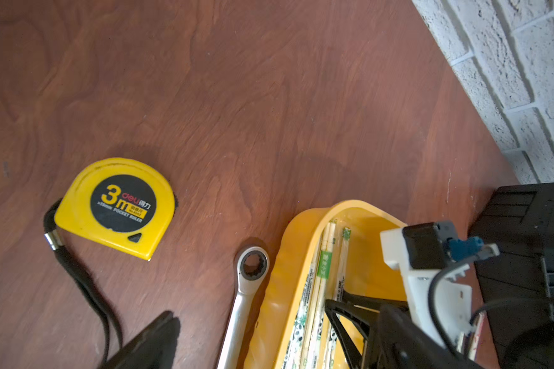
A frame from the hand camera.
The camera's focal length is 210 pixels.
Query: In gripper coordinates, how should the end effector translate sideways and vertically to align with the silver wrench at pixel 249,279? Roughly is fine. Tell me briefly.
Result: It's 3 cm to the left and 7 cm down.
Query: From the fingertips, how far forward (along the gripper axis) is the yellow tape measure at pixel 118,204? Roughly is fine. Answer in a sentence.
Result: In the pointing direction, the distance still to close between the jaws and the yellow tape measure at pixel 118,204 is 5 cm.
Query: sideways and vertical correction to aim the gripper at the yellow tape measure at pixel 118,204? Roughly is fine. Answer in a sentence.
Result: The alignment correction needed for the yellow tape measure at pixel 118,204 in the tool frame is 10 cm to the left and 2 cm up.
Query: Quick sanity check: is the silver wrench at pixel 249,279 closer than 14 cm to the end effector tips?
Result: Yes.
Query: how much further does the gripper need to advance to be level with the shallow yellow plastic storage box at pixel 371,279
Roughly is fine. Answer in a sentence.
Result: Depth-wise, along the approach, the shallow yellow plastic storage box at pixel 371,279 lies in front of the fingers by 12 cm.
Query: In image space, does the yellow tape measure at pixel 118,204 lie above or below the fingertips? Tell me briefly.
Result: In the picture, the yellow tape measure at pixel 118,204 is above the fingertips.
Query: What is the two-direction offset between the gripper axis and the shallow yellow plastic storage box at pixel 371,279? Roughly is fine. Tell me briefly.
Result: Move 11 cm to the right and 12 cm down.
